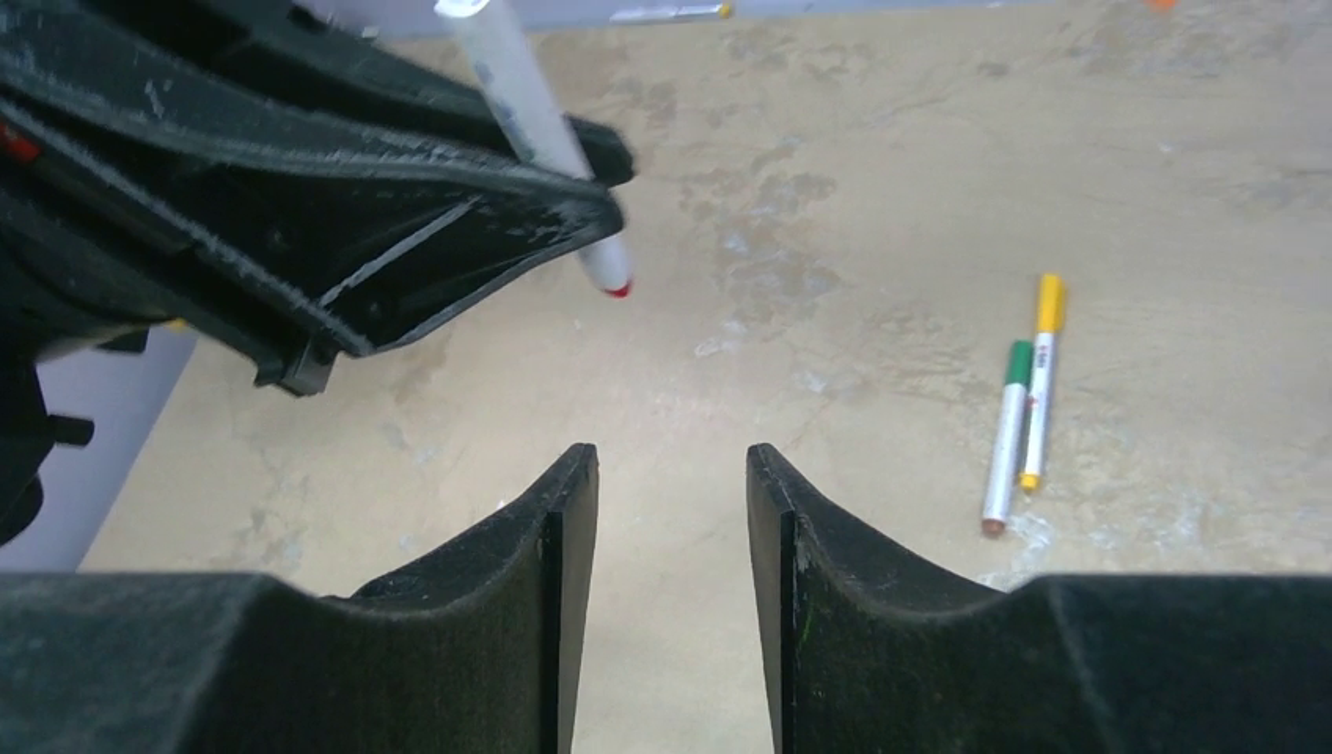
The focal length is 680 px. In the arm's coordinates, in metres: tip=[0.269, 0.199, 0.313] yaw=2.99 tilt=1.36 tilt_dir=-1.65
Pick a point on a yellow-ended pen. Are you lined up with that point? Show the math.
Yellow-ended pen: pixel (1051, 286)
Spot straight below the gripper: (834, 620)
Offset right in the picture ≈ 0.159 m
Offset up in the picture ≈ 0.193 m
Picture right, in the arm's axes = (cos(yaw), sin(yaw)) = (cos(2.99), sin(2.99)) = (-0.989, 0.151)
Picture up, in the arm's axes = (-sin(yaw), cos(yaw)) = (-0.151, -0.989)
Move = offset right · picture right + offset up · picture up = 0.159 · (-0.989, 0.151) + 0.193 · (-0.151, -0.989) = (-0.186, -0.167) m
Target = tip + move = (0.269, 0.199) + (-0.186, -0.167) = (0.083, 0.032) m
Length of the move = √((-0.186)² + (-0.167)²) = 0.250 m
Lined up (within 0.02 m)? 0.250 ≥ 0.02, so no
